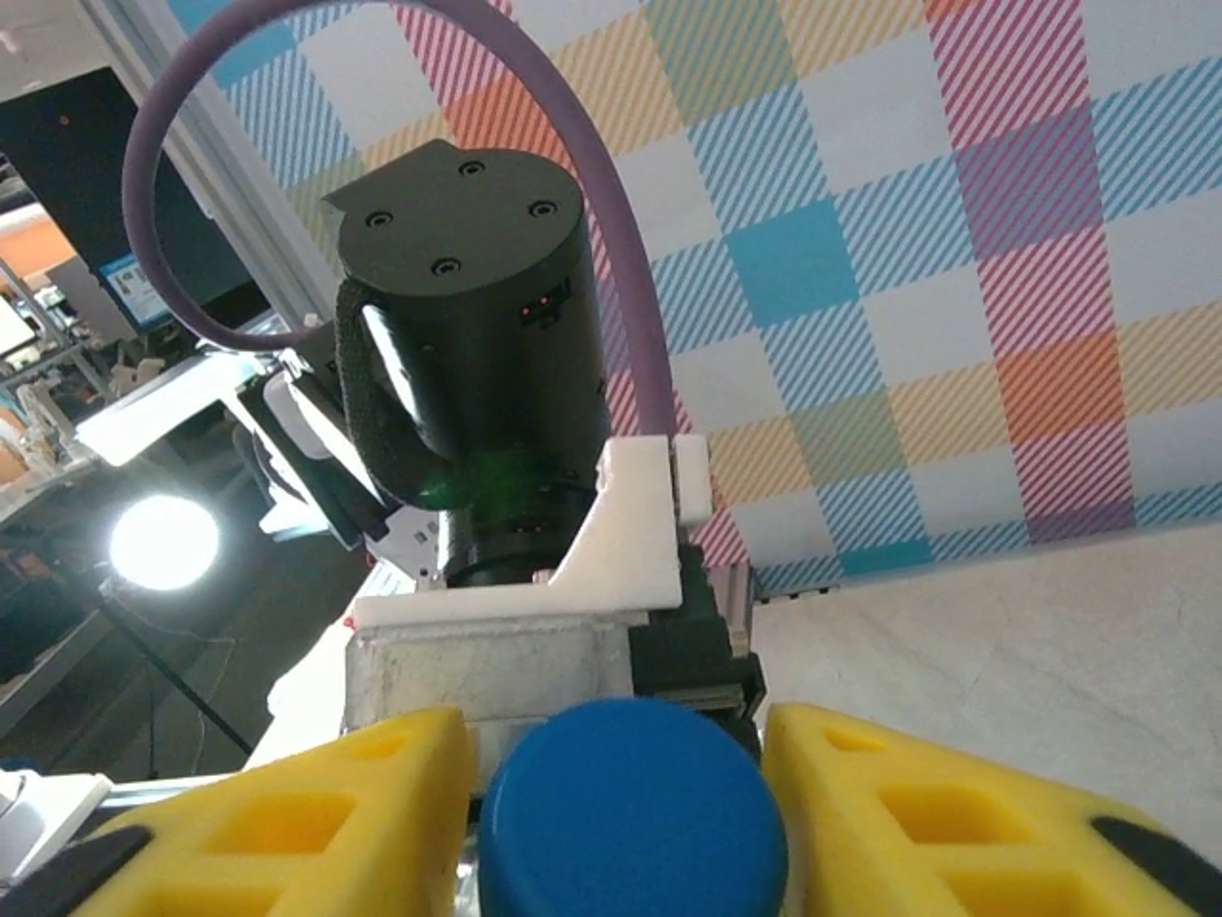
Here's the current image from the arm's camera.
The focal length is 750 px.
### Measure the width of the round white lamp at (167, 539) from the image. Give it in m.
About 0.152 m

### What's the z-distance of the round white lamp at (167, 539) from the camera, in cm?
About 113.9 cm

